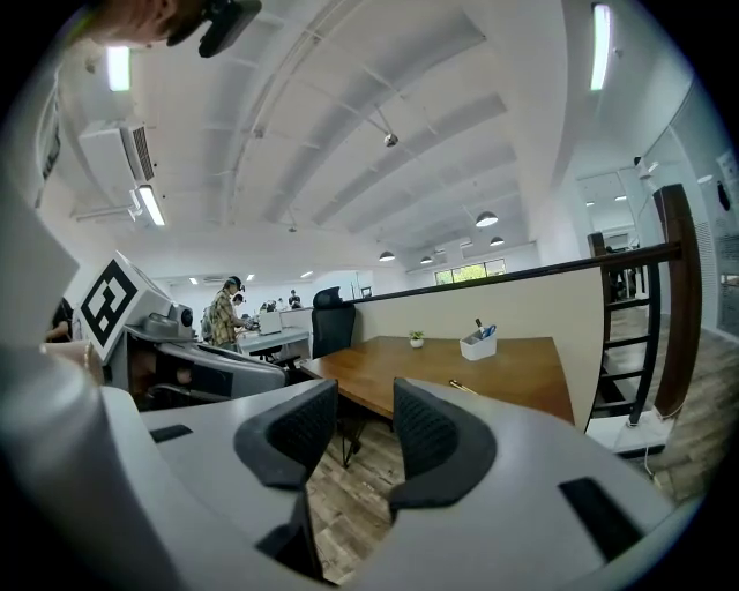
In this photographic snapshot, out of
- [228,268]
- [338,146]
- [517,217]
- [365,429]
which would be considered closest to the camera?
[365,429]

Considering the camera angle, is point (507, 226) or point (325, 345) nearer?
point (325, 345)

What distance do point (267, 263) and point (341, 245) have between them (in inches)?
95.15

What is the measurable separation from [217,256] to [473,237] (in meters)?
8.006

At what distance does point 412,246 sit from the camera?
6333 mm

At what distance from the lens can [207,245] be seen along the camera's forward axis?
133.28 inches

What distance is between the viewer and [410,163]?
3.138 meters

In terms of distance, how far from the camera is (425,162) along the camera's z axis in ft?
10.185

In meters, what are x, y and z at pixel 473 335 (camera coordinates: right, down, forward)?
(0.430, 0.173, 0.630)

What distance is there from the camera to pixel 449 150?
108.25 inches

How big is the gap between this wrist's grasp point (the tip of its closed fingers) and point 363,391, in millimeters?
467

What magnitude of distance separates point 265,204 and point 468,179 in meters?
4.973

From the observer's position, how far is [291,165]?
2.689m

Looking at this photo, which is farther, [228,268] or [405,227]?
[405,227]

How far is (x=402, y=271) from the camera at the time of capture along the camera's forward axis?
6.372 meters

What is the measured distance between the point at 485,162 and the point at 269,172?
14.852 feet

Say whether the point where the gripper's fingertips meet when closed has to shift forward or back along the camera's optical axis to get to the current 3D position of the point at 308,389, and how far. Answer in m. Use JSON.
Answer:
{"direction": "back", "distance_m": 0.023}

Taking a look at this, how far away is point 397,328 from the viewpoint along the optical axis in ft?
3.699

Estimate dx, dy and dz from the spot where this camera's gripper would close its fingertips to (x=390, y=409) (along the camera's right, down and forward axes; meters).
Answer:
(0.066, 0.239, 0.280)

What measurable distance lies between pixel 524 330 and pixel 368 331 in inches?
39.16

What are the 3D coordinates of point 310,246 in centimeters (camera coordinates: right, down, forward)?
(-175.7, -142.0, 513.3)

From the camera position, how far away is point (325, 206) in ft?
14.340

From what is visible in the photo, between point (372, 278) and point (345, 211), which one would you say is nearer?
point (345, 211)

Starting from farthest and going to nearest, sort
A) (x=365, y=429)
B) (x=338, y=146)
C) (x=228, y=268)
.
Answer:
1. (x=228, y=268)
2. (x=338, y=146)
3. (x=365, y=429)

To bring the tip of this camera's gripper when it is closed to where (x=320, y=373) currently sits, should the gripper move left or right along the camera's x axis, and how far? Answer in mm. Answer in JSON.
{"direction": "left", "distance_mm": 192}

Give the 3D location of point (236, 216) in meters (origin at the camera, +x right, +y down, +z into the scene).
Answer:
(-3.179, -1.851, 3.457)

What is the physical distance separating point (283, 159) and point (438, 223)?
495.9cm
